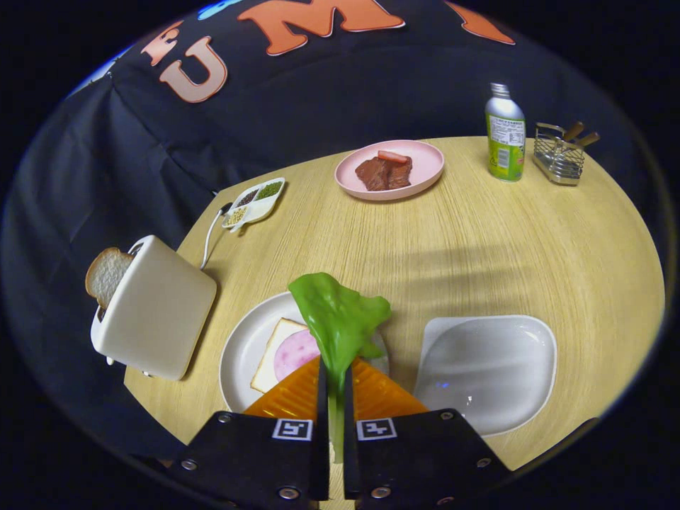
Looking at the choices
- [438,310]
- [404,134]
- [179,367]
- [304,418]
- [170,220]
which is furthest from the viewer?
[170,220]

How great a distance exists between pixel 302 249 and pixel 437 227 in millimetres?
198

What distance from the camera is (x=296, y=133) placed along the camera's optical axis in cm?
62.1

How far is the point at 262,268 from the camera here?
362 millimetres

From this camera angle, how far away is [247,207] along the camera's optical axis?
49.7 cm

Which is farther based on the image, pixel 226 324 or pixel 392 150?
pixel 392 150

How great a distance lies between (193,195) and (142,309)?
2.796 ft

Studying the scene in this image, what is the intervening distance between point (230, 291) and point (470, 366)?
365 millimetres

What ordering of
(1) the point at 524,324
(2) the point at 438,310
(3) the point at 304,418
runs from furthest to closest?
(2) the point at 438,310
(1) the point at 524,324
(3) the point at 304,418

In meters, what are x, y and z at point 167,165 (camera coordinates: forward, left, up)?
(0.733, 0.745, 0.460)

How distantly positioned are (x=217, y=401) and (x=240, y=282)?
22.5 centimetres

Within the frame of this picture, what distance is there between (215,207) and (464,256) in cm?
70.9

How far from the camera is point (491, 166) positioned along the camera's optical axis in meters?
0.284

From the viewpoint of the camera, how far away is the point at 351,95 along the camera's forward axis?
46.3 cm

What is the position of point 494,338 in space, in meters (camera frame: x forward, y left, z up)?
(0.161, -0.138, -0.083)

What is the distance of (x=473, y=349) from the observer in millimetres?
165

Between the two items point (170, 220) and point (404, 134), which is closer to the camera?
point (404, 134)

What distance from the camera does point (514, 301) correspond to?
0.179 m

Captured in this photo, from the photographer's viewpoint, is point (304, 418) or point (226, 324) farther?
point (226, 324)

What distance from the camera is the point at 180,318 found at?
269 millimetres

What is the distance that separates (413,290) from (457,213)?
0.457 ft

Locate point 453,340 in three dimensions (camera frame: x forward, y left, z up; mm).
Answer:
(179, -103, -87)

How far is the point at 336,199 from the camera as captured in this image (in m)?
0.406
